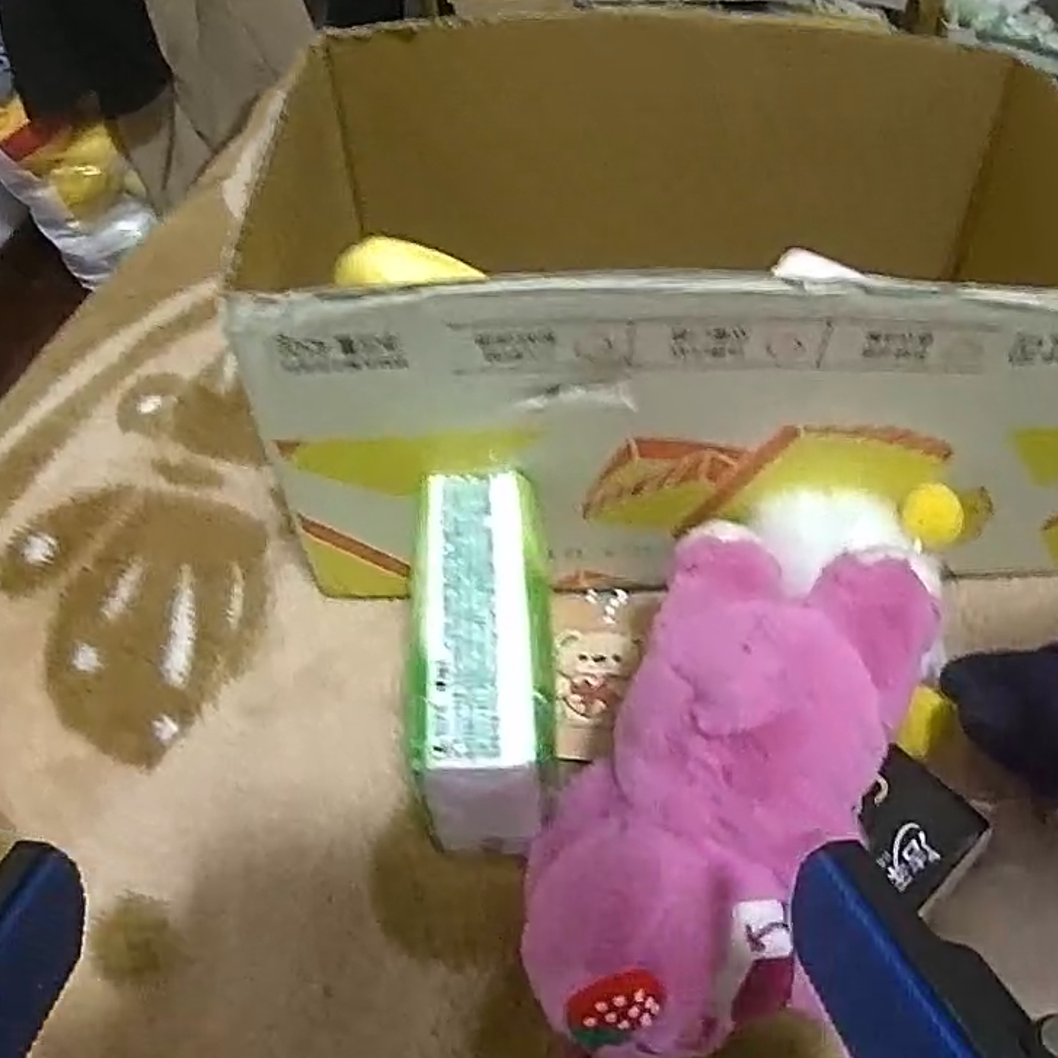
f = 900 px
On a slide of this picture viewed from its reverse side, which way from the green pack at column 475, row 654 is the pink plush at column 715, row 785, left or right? left
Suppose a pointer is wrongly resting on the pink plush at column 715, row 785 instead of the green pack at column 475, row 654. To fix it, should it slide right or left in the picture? left
